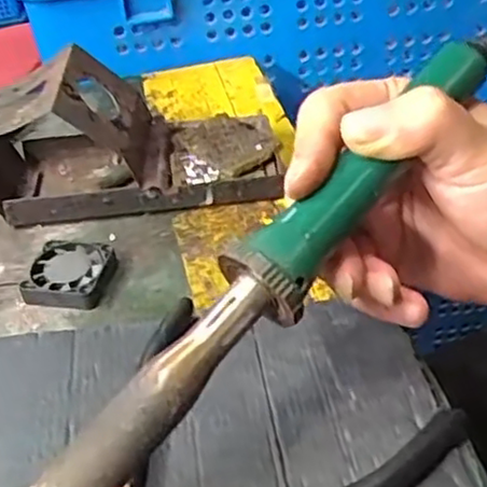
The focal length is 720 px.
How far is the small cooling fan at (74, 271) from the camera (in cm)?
37.4
